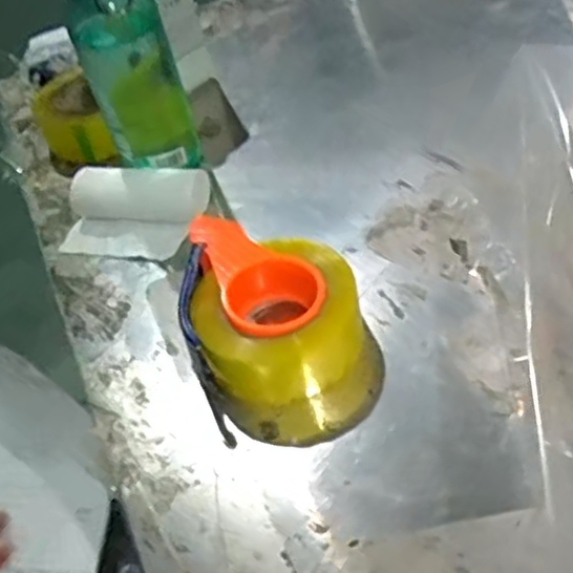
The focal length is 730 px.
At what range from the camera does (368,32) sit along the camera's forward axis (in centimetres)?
91.5

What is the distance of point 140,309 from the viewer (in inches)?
25.52

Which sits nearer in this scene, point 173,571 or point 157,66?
point 173,571

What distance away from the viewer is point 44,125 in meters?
0.838

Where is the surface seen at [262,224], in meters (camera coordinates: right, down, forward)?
(-0.023, -0.061, 0.707)

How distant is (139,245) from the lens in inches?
27.88

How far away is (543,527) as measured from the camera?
44.1 cm

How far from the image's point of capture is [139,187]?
28.00 inches

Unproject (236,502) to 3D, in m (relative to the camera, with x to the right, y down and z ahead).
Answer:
(-0.034, 0.147, 0.502)

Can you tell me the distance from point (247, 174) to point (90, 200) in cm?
15.9

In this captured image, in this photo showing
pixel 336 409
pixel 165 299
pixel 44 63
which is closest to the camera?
pixel 336 409

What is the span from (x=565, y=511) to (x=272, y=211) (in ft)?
1.294

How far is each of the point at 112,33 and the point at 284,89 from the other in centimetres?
24.0

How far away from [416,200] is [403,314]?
142 millimetres

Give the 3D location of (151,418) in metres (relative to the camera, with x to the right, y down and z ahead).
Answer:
(-0.102, 0.100, 0.563)

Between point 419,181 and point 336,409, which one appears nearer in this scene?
point 336,409

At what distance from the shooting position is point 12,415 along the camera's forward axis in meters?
0.753

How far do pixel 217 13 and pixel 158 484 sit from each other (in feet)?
2.457

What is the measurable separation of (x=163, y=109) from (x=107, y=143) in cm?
9.6

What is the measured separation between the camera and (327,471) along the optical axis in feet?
1.648

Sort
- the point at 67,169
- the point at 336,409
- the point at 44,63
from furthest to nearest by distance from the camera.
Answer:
the point at 44,63 > the point at 67,169 > the point at 336,409

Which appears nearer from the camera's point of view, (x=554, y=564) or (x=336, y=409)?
(x=554, y=564)

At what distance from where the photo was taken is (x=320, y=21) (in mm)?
953
